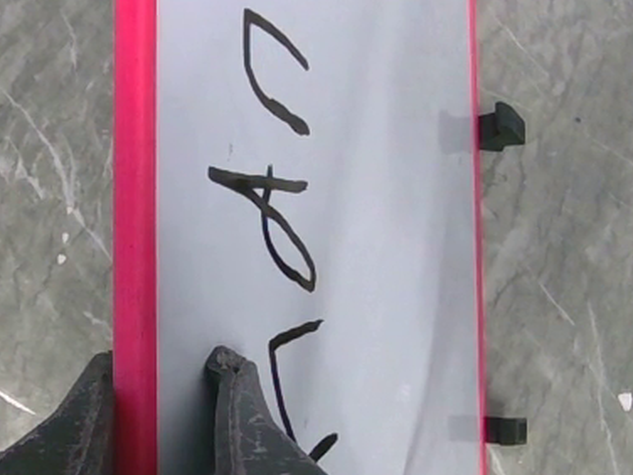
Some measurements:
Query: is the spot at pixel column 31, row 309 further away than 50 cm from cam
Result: no
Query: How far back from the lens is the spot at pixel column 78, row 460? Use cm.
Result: The depth is 9.0 cm.
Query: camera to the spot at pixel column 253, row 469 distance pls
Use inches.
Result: The spot at pixel column 253, row 469 sits about 3.5 in away.
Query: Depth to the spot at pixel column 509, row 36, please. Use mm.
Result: 419 mm or so.
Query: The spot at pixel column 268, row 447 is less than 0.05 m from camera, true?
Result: no
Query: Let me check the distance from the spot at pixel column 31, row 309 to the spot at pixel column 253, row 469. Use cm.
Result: My estimate is 27.2 cm.
